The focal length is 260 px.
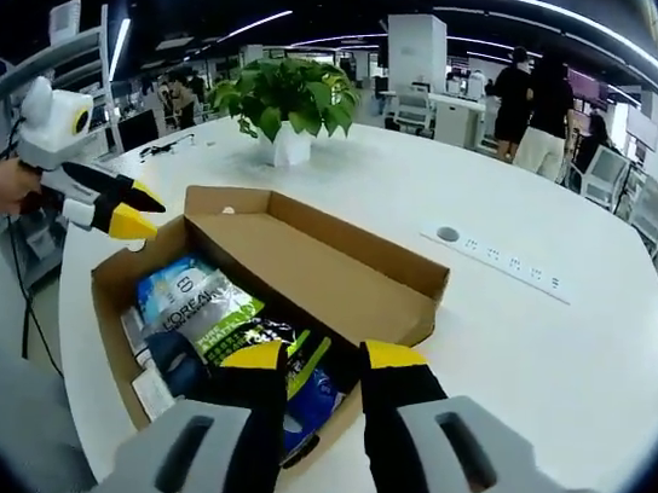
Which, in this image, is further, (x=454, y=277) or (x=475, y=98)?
(x=475, y=98)

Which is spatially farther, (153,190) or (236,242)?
(153,190)

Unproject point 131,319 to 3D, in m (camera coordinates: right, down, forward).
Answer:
(-0.232, 0.091, 0.226)

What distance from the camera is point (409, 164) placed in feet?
2.115

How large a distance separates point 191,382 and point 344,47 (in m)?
6.731

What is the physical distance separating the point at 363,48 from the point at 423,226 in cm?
622.4

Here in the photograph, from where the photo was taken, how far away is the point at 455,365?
22.0 centimetres

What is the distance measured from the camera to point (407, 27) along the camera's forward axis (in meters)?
3.563

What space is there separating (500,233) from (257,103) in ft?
1.890

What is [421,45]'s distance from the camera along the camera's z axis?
365.9 centimetres

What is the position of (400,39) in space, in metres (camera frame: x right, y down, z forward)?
(1.531, -4.231, 3.801)

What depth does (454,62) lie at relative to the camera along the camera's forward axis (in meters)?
4.387

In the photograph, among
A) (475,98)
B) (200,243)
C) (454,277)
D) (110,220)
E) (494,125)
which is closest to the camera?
(110,220)

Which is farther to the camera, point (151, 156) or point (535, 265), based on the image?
point (151, 156)

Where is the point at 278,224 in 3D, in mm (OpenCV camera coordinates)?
(-76, -34, 379)

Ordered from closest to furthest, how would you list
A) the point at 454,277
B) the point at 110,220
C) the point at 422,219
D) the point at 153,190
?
the point at 110,220, the point at 454,277, the point at 422,219, the point at 153,190

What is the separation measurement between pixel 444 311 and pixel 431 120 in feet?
9.880

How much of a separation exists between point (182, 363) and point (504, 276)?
40.8 cm

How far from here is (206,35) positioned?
3978 millimetres

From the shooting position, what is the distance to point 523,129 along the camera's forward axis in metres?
1.720

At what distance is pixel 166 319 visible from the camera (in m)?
0.208

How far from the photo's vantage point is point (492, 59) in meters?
3.828

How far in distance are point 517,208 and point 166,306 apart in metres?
0.665
